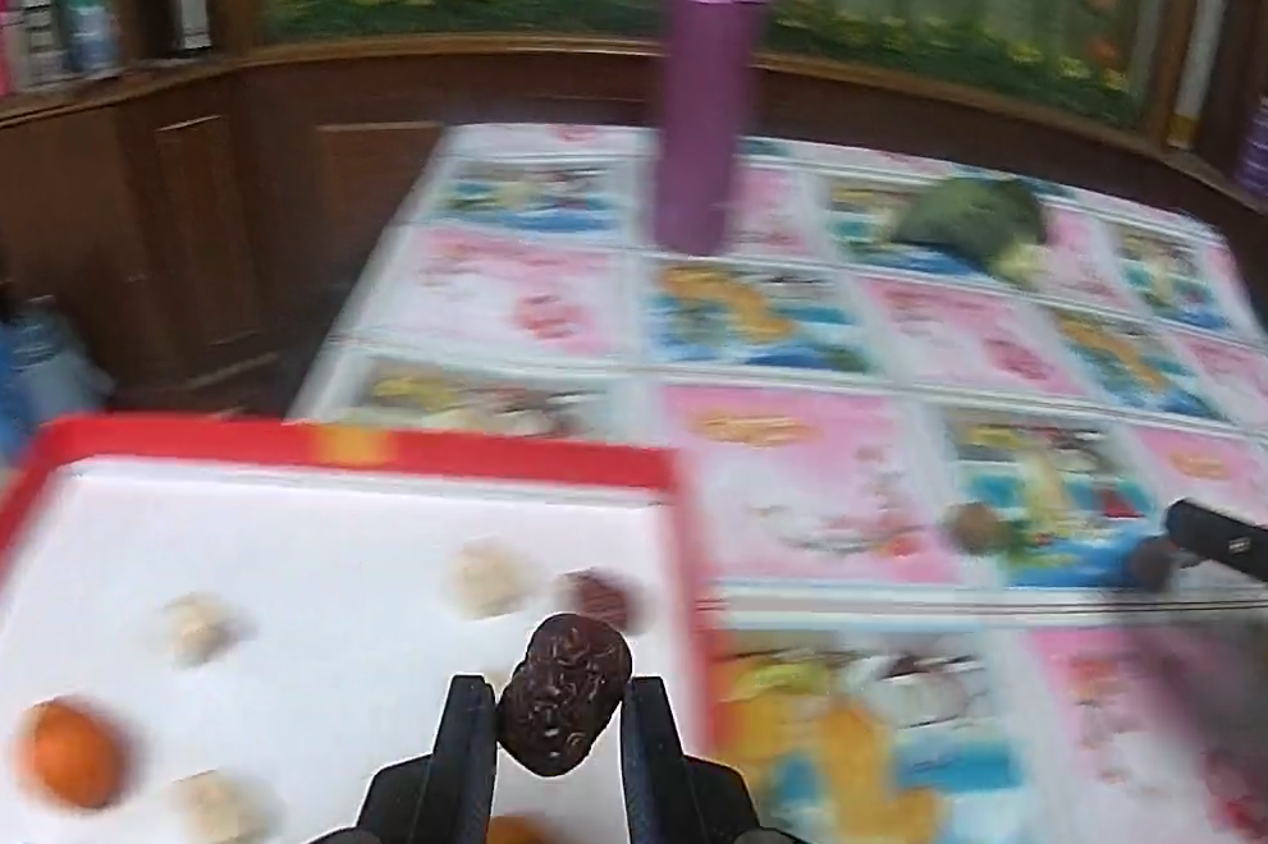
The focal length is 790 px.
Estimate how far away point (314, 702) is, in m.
0.235
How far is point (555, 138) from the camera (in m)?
0.637
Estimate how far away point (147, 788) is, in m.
0.204
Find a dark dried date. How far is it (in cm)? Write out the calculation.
Pixel: (568, 682)
Opposite edges: (525, 767), (600, 620)
Size in the image = sqrt((600 - 525)**2 + (767 - 620)**2) = 165 px
Actual size ~ 2.6 cm
Depth = focal length * actual size / size in the image = 790 * 2.6 / 165 = 12.4 cm
